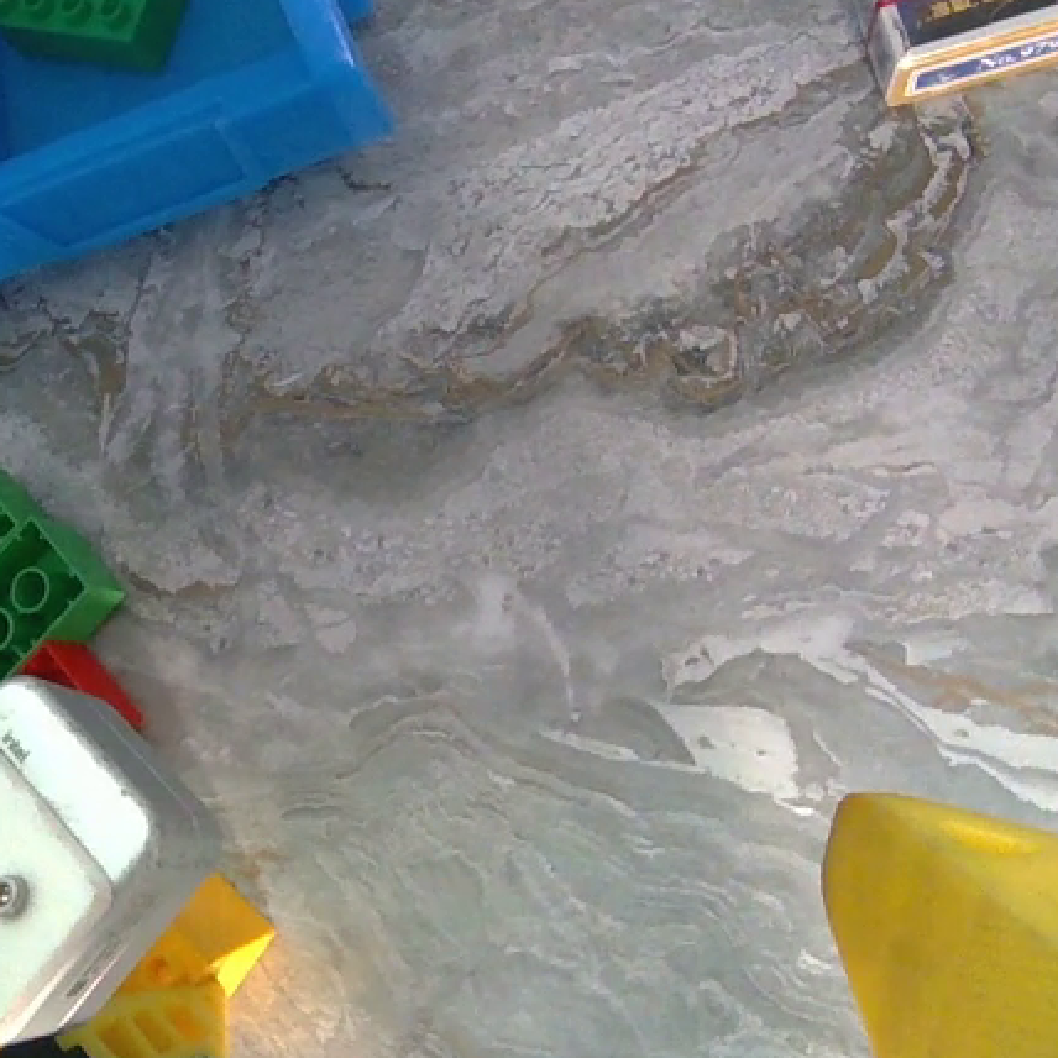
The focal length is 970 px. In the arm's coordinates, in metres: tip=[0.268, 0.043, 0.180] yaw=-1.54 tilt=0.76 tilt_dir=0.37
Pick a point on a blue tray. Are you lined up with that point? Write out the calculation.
Blue tray: at (174, 149)
Where the gripper would land, going straight down: (604, 778)
Error right in the picture ≈ -0.097 m
Error up in the picture ≈ 0.168 m
Picture right, in the arm's axes = (cos(yaw), sin(yaw)) = (cos(-1.54), sin(-1.54)) = (0.031, -1.000)
Picture up, in the arm's axes = (-sin(yaw), cos(yaw)) = (1.000, 0.031)
Move = error right × picture right + error up × picture up = -0.097 × (0.031, -1.000) + 0.168 × (1.000, 0.031) = (0.165, 0.102) m
Goal = tip + move = (0.268, 0.043) + (0.165, 0.102) = (0.433, 0.145) m
Length of the move = √(0.165² + 0.102²) = 0.194 m
Lined up (within 0.02 m)? 0.194 ≥ 0.02, so no
